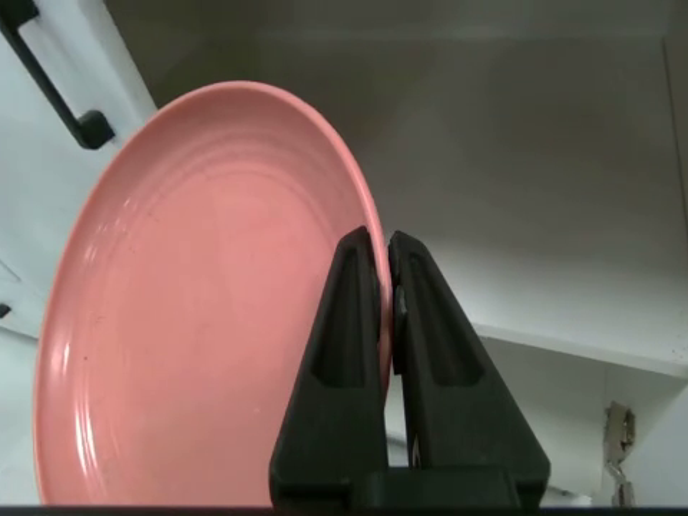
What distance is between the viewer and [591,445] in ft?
1.749

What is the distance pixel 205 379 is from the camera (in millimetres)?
159

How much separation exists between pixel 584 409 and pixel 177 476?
21.20 inches

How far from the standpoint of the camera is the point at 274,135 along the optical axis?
0.148 m

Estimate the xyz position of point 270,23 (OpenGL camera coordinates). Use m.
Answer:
(-0.121, 0.385, -0.763)

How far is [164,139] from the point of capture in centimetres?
17.0

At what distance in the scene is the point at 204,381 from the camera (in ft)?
0.521

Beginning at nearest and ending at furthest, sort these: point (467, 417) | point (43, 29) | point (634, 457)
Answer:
point (467, 417) < point (43, 29) < point (634, 457)

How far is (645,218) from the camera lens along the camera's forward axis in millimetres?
389

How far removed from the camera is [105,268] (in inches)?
7.34

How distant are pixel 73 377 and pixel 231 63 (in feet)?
2.133

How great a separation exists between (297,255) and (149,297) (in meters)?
0.070

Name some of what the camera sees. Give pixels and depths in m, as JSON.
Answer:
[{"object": "plate", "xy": [194, 300], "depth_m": 0.167}]

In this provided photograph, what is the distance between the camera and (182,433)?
6.29 inches

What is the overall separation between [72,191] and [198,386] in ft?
1.010

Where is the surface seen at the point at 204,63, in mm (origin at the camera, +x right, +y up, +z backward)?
(-223, 311, -745)

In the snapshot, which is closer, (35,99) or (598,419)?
(35,99)
